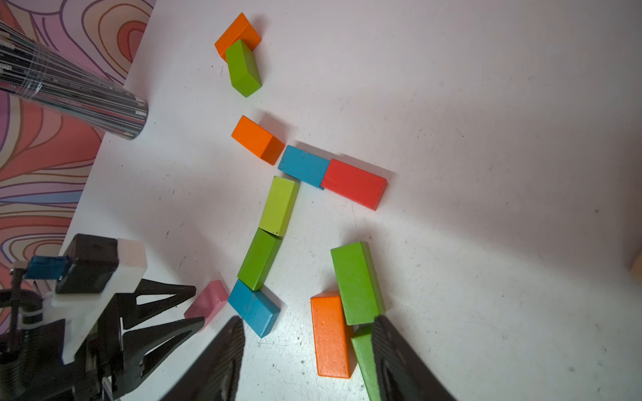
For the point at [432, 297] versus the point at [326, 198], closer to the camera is the point at [432, 297].
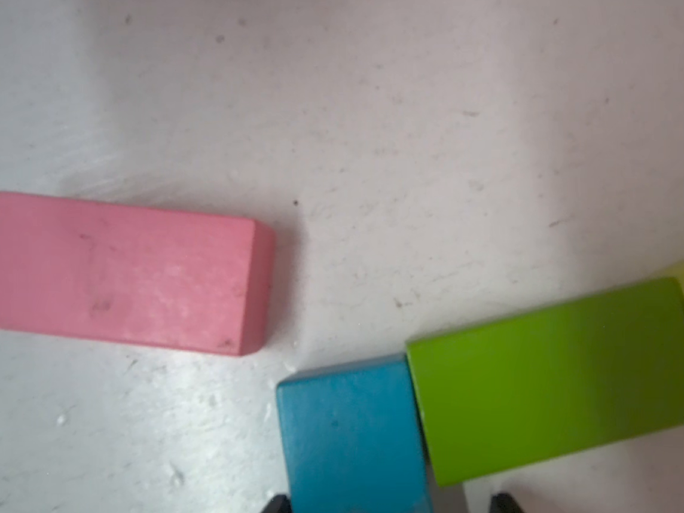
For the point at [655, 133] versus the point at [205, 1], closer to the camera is the point at [655, 133].
